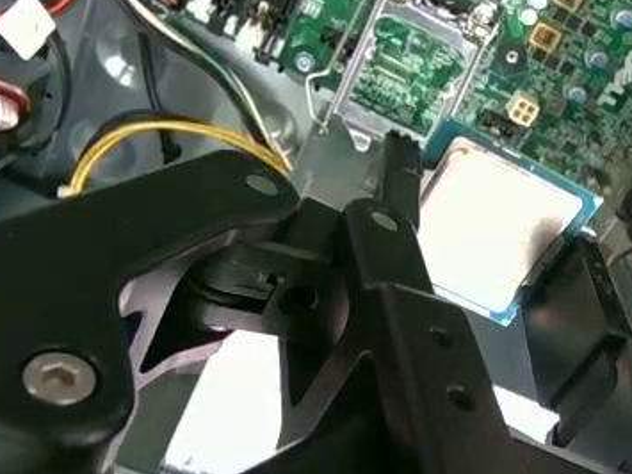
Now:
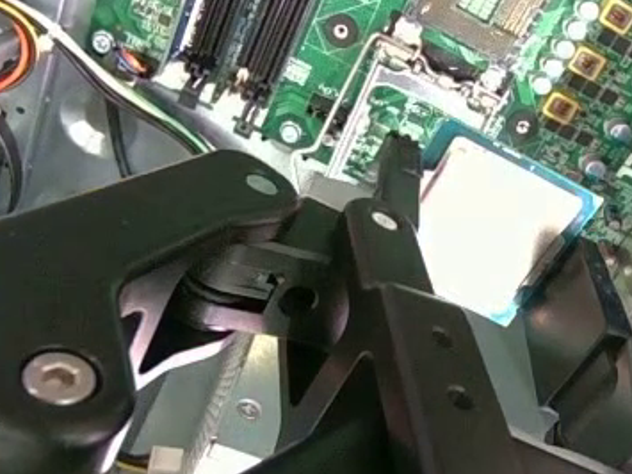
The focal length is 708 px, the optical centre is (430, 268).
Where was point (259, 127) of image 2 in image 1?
[276, 57]
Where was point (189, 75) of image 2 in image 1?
[216, 7]
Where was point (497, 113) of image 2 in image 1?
[489, 43]
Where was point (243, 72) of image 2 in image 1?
[263, 4]
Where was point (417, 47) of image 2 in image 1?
out of view
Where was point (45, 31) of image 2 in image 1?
out of view
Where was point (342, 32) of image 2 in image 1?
out of view
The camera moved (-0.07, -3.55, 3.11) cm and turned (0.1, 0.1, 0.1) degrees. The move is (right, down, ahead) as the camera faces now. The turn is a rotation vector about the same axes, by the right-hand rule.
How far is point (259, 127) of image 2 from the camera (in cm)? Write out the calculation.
In image 1: (276, 57)
Lens distortion: small
Corrected for the turn = (276, 57) rotated by (-0.1, -0.1, -0.1) degrees = (274, 59)
Shift in y = 59 − 127 = -68 px
Pixels from centre = 59 − 268 = -209 px
Depth = (focal length × move down − pixels from centre × move ahead) ÷ shift = (708 × (-3.55) − (-209) × 3.11) ÷ (-68) = (-2513.4 − (-649.99)) ÷ (-68) = -1863.41 ÷ (-68) = 27.4 cm
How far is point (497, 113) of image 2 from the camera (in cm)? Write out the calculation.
In image 1: (489, 43)
Lens distortion: small
Corrected for the turn = (489, 43) rotated by (-0.1, -0.1, -0.1) degrees = (487, 44)
Shift in y = 44 − 113 = -69 px
Pixels from centre = 44 − 268 = -224 px
Depth = (focal length × move down − pixels from centre × move ahead) ÷ shift = (708 × (-3.55) − (-224) × 3.11) ÷ (-69) = (-2513.4 − (-696.64)) ÷ (-69) = -1816.76 ÷ (-69) = 26.3 cm
